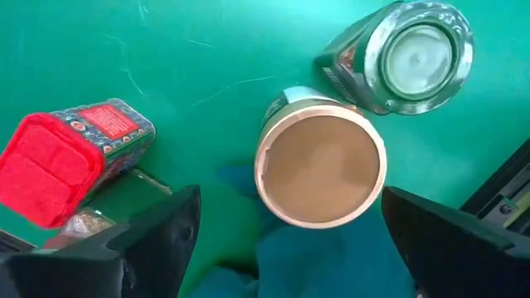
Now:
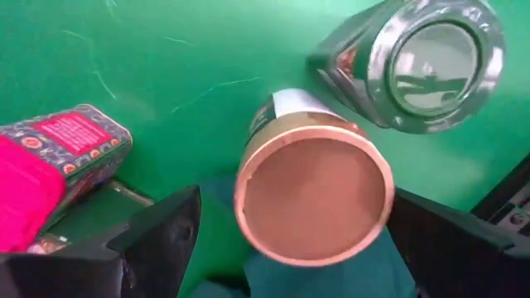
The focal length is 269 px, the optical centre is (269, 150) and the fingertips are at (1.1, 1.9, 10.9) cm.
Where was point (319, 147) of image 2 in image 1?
[325, 125]
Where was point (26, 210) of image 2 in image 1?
[72, 183]
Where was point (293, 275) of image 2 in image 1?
[299, 254]
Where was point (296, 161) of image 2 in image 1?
[305, 135]
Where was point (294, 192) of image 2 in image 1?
[303, 164]
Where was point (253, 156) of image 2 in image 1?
[271, 131]
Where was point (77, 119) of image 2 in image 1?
[111, 110]
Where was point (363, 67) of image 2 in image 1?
[361, 60]
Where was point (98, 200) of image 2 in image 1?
[123, 185]
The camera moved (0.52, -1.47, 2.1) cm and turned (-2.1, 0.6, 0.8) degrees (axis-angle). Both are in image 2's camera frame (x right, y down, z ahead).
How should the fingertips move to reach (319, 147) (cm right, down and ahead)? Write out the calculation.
Match in image 1: (325, 125)
Lens distortion: small
With the camera's turn undone = (325, 125) rotated by (2.1, -0.6, -0.8) degrees = (322, 114)
Disparity in y = 114 - 147 = -33 px
Pixels from centre = 114 - 150 = -36 px
Depth = (focal length * move down - pixels from centre * move ahead) / disparity = (269 * (-1.47) - (-36) * 2.1) / (-33) = (-395.43 - (-75.6)) / (-33) = -319.83 / (-33) = 9.7 cm
Right of the camera = (x - centre x) * depth / focal length = (319 - 269) * 9.7 / 269 = 1.8 cm
Down from the camera = (y - centre y) * depth / focal length = (147 - 150) * 9.7 / 269 = -0.1 cm
Offset = (right, down, depth) - fingertips = (1.8, -0.1, 9.7) - (1.1, 1.9, 10.9) = (0.7, -2.0, -1.2) cm
Is that point where the fingertips would close? no
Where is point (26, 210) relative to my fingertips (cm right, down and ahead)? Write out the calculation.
Match in image 1: (72, 183)
Lens distortion: small
With the camera's turn undone = (72, 183) rotated by (2.1, -0.6, -0.8) degrees = (69, 176)
Disparity in x = 69 - 26 = 43 px
Pixels from centre = 69 - 269 = -200 px
Depth = (focal length * move right - pixels from centre * move ahead) / disparity = (269 * 0.52 - (-200) * 2.1) / 43 = (139.88 - (-420)) / 43 = 559.88 / 43 = 13.0 cm
Right of the camera ~ -11.9 cm
Down from the camera ~ 3.0 cm
Offset = (right, down, depth) - fingertips = (-11.9, 3.0, 13.0) - (1.1, 1.9, 10.9) = (-13.0, 1.1, 2.1) cm
Is that point where the fingertips would close? no
